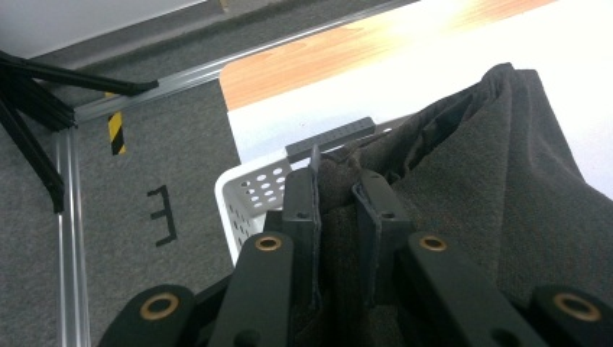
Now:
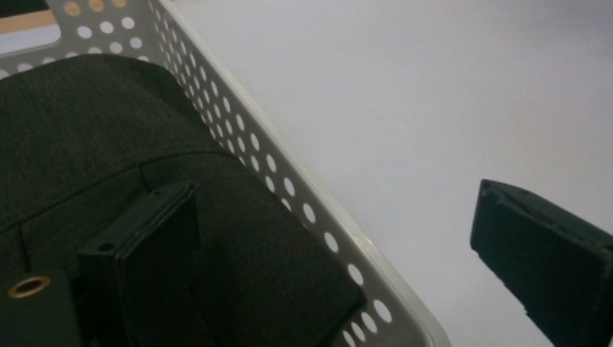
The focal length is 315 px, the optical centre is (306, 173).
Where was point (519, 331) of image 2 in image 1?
out of view
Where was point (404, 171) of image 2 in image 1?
out of view
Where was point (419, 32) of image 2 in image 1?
out of view
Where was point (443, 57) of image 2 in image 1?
out of view
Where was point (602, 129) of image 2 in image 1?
out of view
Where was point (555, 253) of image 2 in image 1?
on the gripper
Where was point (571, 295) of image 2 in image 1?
on the gripper
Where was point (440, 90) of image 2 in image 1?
out of view
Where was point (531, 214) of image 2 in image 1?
on the gripper
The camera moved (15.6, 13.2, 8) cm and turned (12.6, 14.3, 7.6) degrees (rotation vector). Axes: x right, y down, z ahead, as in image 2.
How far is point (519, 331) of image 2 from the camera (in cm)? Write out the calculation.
Same point in image 1: out of view, so can't triangulate
Estimated depth ≈ 17.4 cm
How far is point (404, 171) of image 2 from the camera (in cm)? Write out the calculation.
Same point in image 1: out of view, so can't triangulate
Estimated depth ≈ 23.6 cm
